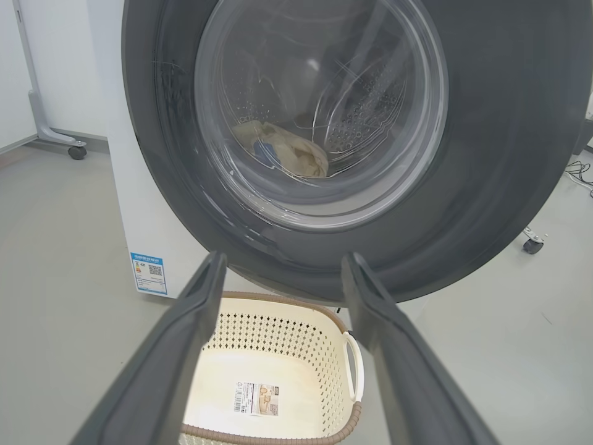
(1) From the camera, how far is point column 547, row 340? (Unit: centimetres) Return JSON.
Solution: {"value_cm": 76.9}
(2) how far between point column 566, row 201 and point column 547, row 340
(Unit: centimetres) Return JSON.
Solution: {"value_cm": 119.2}
(3) For the log: distance between point column 137, row 326 and point column 462, row 343? (Unit: centimetres) Return JSON.
Solution: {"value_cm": 72.5}
(4) What distance is there between point column 459, row 257 and point column 466, row 370? (Unit: centimetres) Return JSON.
Solution: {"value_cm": 47.1}
(5) Estimate the camera's range to point column 459, row 257. (Unit: centimetres) Return JSON.
Solution: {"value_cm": 32.6}
